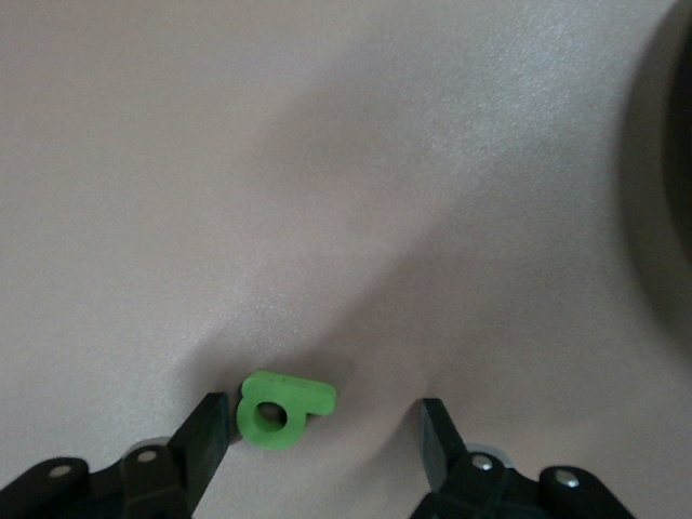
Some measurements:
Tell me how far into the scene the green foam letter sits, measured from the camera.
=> 0.143 metres
